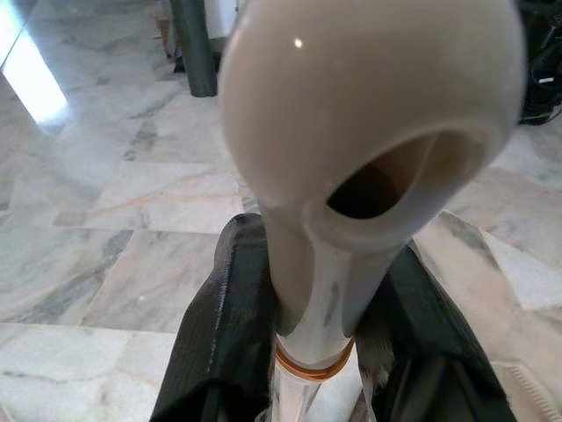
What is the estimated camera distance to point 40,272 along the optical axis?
93.6cm

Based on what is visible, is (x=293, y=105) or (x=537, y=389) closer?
(x=293, y=105)

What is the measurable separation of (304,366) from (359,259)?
44mm

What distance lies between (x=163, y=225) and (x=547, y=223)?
3.619 ft

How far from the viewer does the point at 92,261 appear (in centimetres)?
95.5

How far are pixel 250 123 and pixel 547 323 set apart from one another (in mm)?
1025

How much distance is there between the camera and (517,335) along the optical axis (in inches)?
31.82

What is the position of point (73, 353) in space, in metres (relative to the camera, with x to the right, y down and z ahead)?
(-0.468, 0.321, 0.794)

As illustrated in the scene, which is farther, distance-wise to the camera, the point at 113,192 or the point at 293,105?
the point at 113,192

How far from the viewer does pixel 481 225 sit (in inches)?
40.12

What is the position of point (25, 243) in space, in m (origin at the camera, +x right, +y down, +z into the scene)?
(-0.721, 0.096, 1.000)

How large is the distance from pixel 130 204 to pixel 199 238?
0.894 feet

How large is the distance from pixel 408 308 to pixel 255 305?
0.026 metres

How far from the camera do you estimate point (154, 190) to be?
113.7cm

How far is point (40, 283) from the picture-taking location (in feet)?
3.000

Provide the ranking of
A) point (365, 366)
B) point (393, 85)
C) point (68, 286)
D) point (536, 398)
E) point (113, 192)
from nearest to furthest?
point (393, 85) < point (365, 366) < point (536, 398) < point (68, 286) < point (113, 192)

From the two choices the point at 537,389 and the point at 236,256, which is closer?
the point at 236,256

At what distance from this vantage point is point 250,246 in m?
0.074

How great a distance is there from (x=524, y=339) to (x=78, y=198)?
4.165ft

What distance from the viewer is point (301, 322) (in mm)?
70

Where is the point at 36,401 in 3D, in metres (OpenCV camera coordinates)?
(-0.505, 0.392, 0.732)

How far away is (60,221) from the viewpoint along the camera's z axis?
105.2cm

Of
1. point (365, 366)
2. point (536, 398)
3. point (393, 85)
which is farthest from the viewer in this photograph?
point (536, 398)
